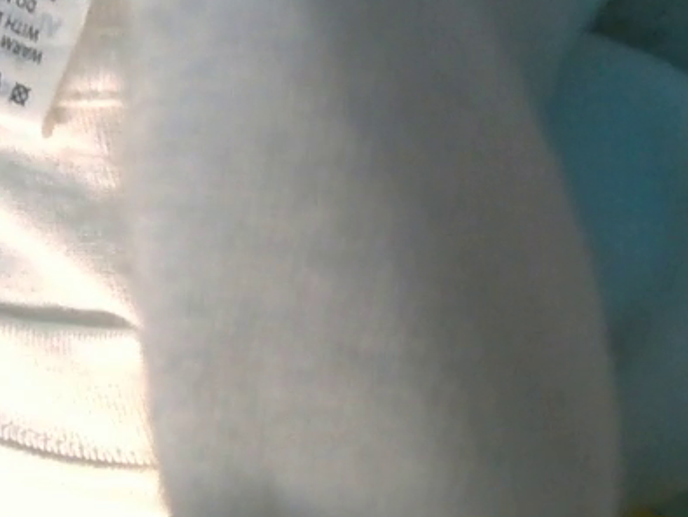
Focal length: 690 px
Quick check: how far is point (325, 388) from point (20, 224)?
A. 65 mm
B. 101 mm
A.
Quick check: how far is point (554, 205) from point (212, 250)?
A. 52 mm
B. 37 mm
B.
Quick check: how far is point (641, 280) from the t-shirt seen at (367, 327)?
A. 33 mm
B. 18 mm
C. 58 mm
A.
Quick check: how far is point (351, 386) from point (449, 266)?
15 mm.
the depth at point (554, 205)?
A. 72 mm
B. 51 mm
A.
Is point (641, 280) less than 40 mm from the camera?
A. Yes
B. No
B.
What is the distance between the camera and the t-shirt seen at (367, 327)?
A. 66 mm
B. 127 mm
A.
